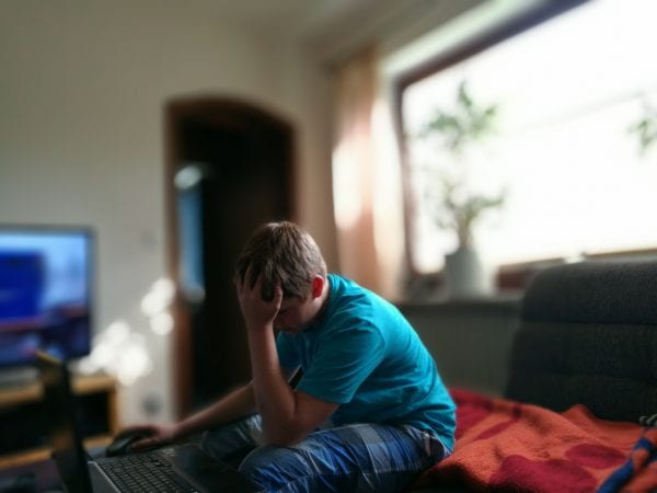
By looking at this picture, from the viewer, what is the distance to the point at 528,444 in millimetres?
1206

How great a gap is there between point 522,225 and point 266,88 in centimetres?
202

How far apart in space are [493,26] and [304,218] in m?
1.72

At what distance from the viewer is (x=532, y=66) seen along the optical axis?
2.78m

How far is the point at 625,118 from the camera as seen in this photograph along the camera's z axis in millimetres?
2393

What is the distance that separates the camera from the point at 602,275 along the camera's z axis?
4.72ft

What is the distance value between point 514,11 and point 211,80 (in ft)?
6.24

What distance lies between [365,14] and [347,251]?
5.06ft

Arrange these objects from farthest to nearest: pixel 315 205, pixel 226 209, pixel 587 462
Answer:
pixel 226 209 > pixel 315 205 > pixel 587 462

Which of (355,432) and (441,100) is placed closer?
(355,432)

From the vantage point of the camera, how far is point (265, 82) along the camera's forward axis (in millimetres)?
3691

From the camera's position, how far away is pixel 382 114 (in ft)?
11.1

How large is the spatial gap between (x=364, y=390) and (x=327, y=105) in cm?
306

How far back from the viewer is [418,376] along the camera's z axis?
1.21m

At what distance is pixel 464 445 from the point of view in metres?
1.26

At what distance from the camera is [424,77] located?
337cm

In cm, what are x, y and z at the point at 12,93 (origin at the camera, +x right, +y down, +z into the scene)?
(-165, -80, 271)

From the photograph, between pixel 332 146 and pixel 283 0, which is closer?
pixel 283 0

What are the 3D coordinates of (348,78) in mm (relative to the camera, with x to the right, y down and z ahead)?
(140, -1165, 3586)

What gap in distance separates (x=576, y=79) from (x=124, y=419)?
3.02 meters

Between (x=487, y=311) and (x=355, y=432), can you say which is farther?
(x=487, y=311)

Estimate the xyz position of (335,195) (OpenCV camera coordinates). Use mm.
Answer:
(51, -363, 3688)

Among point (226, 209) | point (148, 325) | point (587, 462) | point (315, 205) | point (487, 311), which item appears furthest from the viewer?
point (226, 209)
